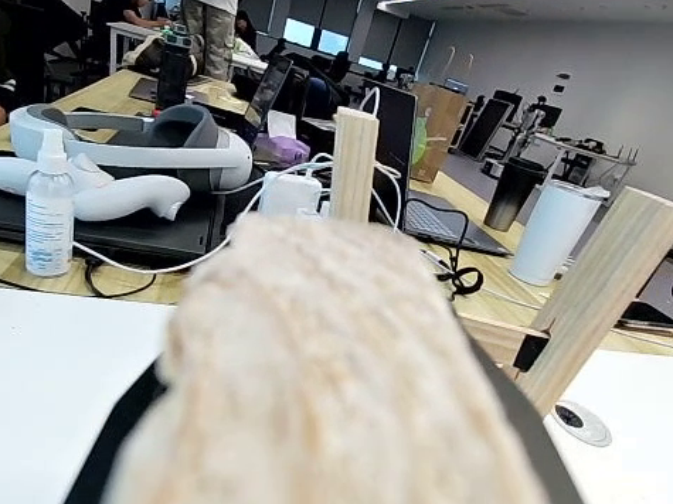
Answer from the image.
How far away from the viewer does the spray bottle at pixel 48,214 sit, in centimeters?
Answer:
Approximately 38.2 cm.
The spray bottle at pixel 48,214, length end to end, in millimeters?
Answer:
Approximately 132 mm.
